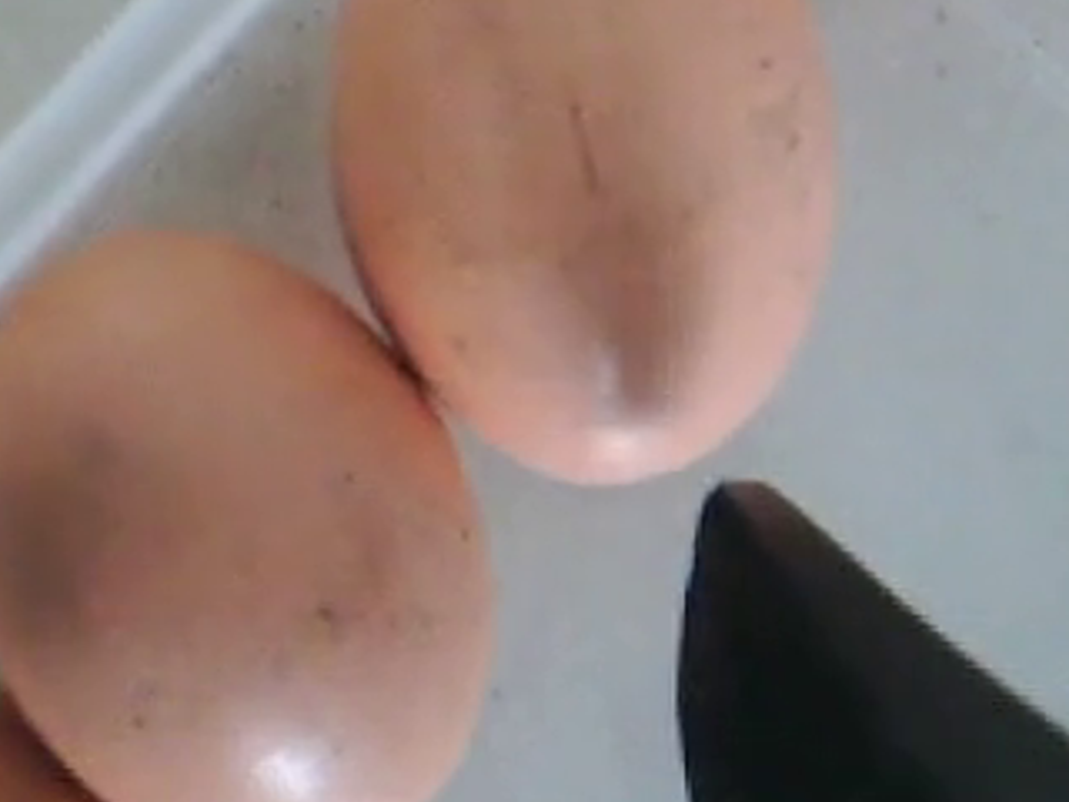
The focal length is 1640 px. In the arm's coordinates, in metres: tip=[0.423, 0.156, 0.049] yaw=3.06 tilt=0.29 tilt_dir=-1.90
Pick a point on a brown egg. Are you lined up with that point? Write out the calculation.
Brown egg: pixel (586, 111)
Where the gripper would land: (331, 570)
Offset right in the picture ≈ 0.019 m
Offset up in the picture ≈ 0.036 m
Picture right, in the arm's axes = (cos(yaw), sin(yaw)) = (cos(3.06), sin(3.06)) = (-0.997, 0.082)
Picture up, in the arm's axes = (-sin(yaw), cos(yaw)) = (-0.082, -0.997)
Move = offset right * picture right + offset up * picture up = 0.019 * (-0.997, 0.082) + 0.036 * (-0.082, -0.997) = (-0.022, -0.034) m
Target = tip + move = (0.423, 0.156) + (-0.022, -0.034) = (0.401, 0.122) m
Length of the move = sqrt((-0.022)^2 + (-0.034)^2) = 0.040 m
Lined up (within 0.02 m)? 0.040 >= 0.02, so no
